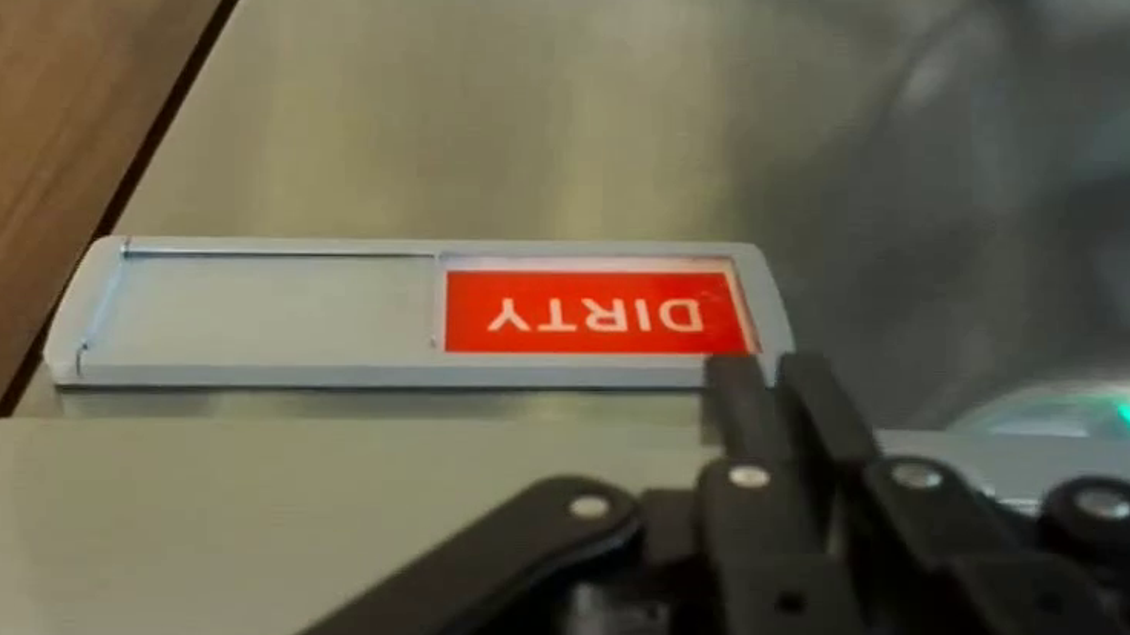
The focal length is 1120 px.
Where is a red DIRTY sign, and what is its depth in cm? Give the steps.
Position in the image: (535, 310)
Edge pixels: (445, 310), (744, 313)
Size in pixels = √((744 − 445)² + (313 − 310)²) = 299 px
True size ≈ 7.7 cm
Distance = focal length × true size ÷ size in pixels = 1120 × 7.7 ÷ 299 = 28.8 cm
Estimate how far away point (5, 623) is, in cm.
20.9
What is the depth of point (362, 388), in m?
0.266
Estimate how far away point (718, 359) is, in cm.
16.8
